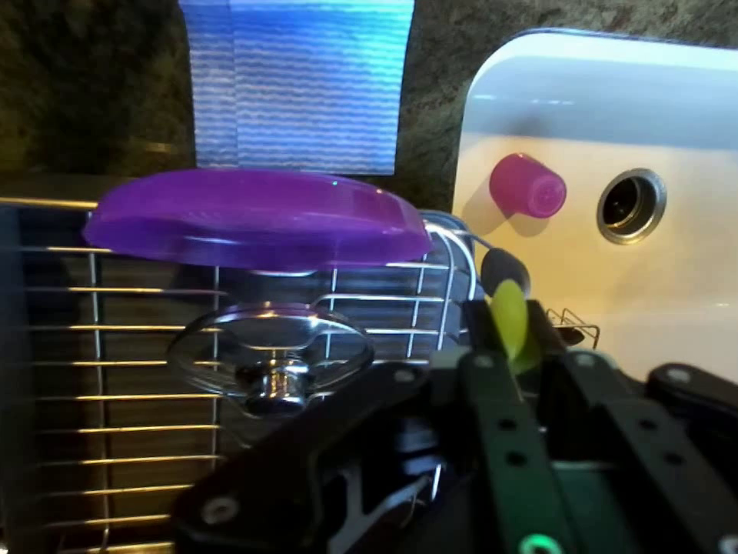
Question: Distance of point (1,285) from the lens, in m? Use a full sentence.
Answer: The range from the camera to point (1,285) is 0.354 meters.

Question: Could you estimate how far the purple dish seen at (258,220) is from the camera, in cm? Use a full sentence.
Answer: The distance between the lens and the purple dish seen at (258,220) is 24.3 centimeters.

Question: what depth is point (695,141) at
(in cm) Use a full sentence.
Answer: The estimated depth of point (695,141) from the camera is 77.2 centimeters.

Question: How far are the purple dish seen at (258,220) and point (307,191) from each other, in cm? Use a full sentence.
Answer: Going straight from the purple dish seen at (258,220) to point (307,191) covers 2.4 centimeters.

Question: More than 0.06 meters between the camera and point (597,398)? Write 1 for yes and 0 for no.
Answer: 1

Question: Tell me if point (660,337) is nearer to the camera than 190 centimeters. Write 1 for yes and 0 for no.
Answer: 1

